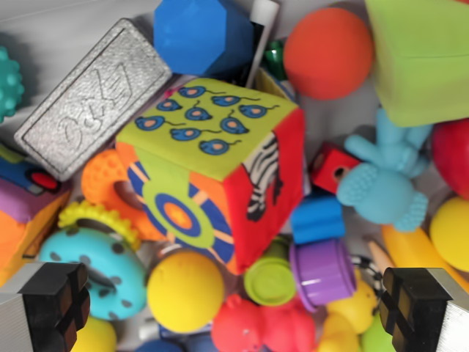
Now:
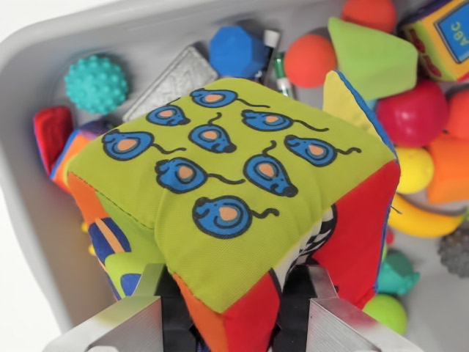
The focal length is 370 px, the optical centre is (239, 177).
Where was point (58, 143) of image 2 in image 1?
out of view
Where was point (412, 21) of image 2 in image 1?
out of view
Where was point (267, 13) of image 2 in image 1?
out of view
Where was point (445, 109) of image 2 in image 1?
out of view
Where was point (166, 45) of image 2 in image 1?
[91, 19]
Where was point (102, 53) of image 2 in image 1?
out of view
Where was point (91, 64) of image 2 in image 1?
out of view
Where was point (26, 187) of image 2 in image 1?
out of view
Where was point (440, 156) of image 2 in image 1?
out of view
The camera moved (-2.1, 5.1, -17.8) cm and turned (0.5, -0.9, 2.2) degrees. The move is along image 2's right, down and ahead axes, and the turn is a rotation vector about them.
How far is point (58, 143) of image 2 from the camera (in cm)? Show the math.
In image 1: out of view, so can't triangulate
Estimated depth ~ 45.5 cm
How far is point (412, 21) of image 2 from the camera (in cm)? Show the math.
In image 1: out of view, so can't triangulate
Estimated depth ~ 41.3 cm
